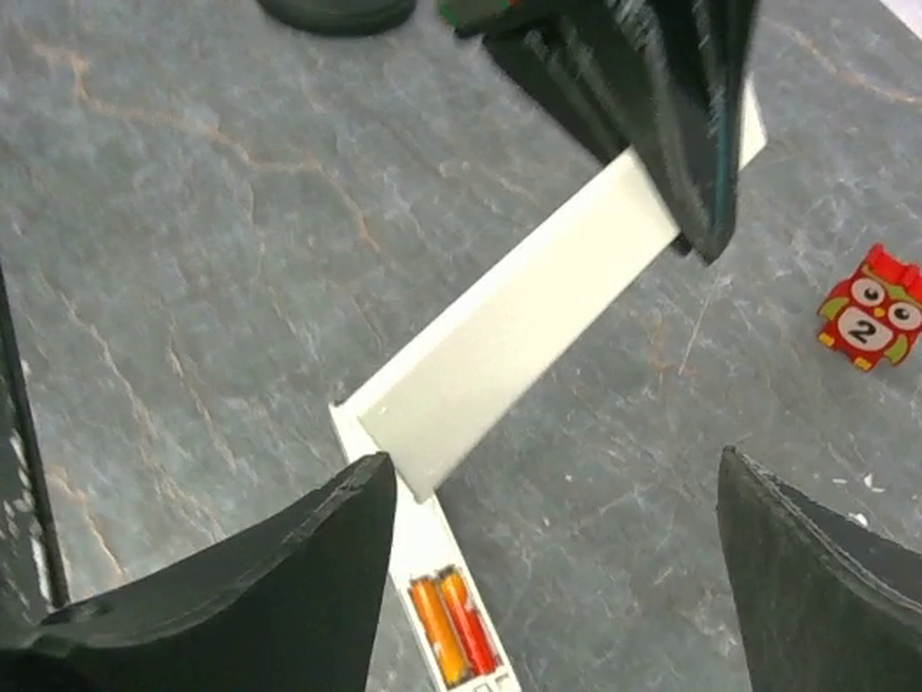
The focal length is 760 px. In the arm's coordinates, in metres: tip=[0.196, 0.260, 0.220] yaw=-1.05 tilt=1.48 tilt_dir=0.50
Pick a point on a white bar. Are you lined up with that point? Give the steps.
White bar: at (460, 374)
Where the gripper would land if lowered straight down: (477, 676)
Error right in the picture: about -0.020 m
Error up in the picture: about 0.022 m
Picture right, in the arm's axes = (cos(yaw), sin(yaw)) = (cos(-1.05), sin(-1.05)) = (0.498, -0.867)
Picture up, in the arm's axes = (-sin(yaw), cos(yaw)) = (0.867, 0.498)
Move = error right * picture right + error up * picture up = -0.020 * (0.498, -0.867) + 0.022 * (0.867, 0.498) = (0.009, 0.028) m
Goal = tip + move = (0.196, 0.260) + (0.009, 0.028) = (0.205, 0.288) m
Length of the move = sqrt(0.009^2 + 0.028^2) = 0.029 m
Lined up (within 0.02 m)? 0.029 >= 0.02, so no
